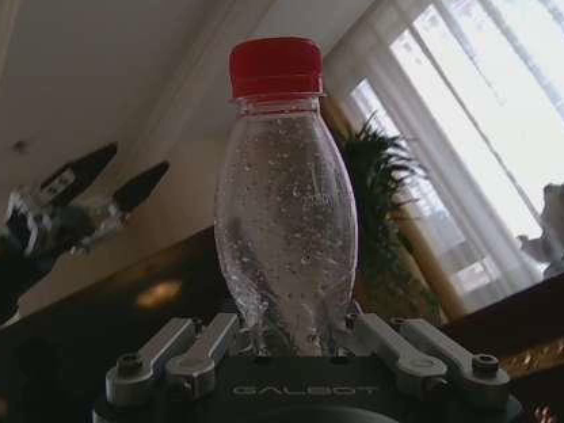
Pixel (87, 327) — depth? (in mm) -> 2627
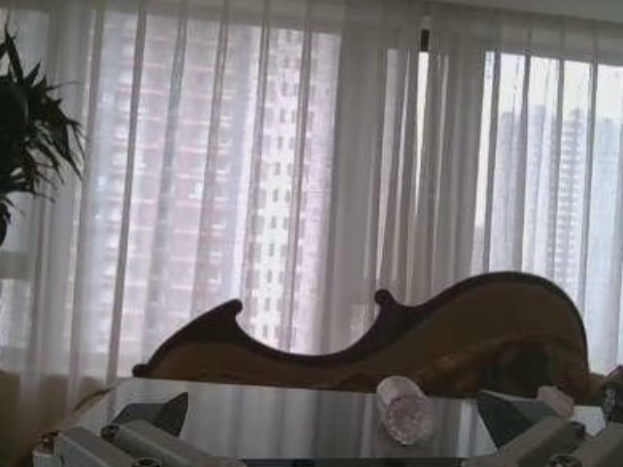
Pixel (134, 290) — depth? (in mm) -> 2805
